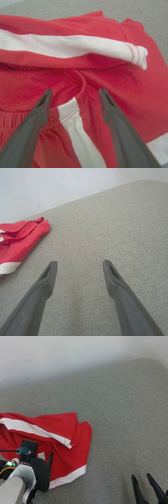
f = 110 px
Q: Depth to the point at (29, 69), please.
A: 12.2 cm
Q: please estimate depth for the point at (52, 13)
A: 20.9 cm
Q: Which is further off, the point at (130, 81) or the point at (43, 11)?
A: The point at (43, 11)
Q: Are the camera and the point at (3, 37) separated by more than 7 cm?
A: Yes
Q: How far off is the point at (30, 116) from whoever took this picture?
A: 7.1 cm
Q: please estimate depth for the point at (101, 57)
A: 12.5 cm
